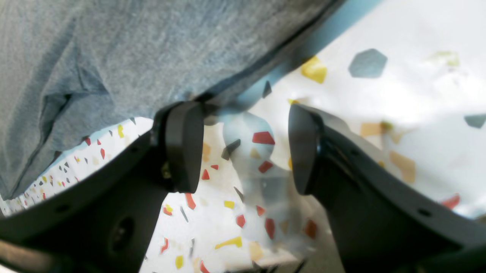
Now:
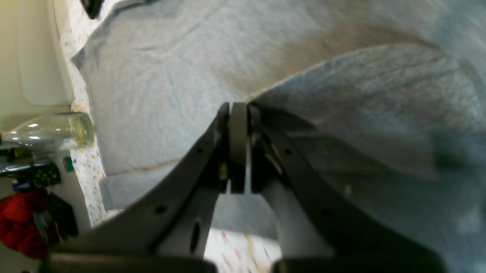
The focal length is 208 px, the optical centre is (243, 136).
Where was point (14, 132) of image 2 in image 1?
out of view
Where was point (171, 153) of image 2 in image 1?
[24, 76]
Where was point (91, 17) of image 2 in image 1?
out of view
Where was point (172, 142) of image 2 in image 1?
[21, 59]
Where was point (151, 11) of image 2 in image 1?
out of view
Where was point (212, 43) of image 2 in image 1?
out of view
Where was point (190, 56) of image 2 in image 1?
out of view
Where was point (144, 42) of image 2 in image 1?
out of view
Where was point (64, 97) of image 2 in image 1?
out of view
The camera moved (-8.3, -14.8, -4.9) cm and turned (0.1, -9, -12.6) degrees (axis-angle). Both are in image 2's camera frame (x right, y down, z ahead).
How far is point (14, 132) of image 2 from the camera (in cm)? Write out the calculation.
Same point in image 1: out of view, so can't triangulate
Estimated depth ≈ 50.8 cm
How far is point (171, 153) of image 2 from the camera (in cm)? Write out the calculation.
Same point in image 1: (24, 76)
Lens distortion: small
With the camera's turn undone = (24, 76) rotated by (-0.1, 9, 12.6) degrees = (98, 47)
Shift in y = 47 − 153 = -106 px
Pixels from centre = 47 − 136 = -89 px
Depth = (focal length × move down − pixels from centre × move ahead) / shift = (208 × (-14.8) − (-89) × (-4.9)) / (-106) = (-3078.4 − 436.1) / (-106) = -3514.5 / (-106) = 33.2 cm
